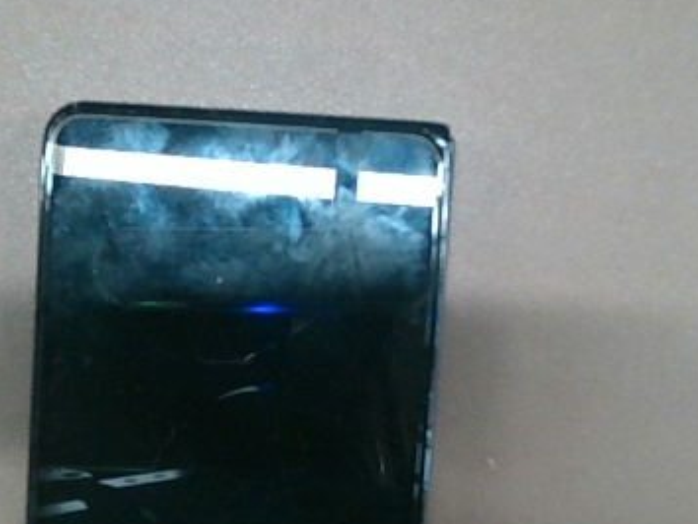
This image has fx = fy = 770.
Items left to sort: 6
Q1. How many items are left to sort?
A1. There are 6 items left to sort.

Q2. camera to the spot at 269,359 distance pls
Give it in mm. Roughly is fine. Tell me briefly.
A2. The spot at 269,359 appears at a camera distance of 131 mm.

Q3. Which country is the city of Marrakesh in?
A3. Marrakesh is in Morocco.

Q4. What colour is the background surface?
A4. The background surface is greyish-brown.

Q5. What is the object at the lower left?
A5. Apparently a phone

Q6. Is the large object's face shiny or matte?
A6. Shiny, with reflections

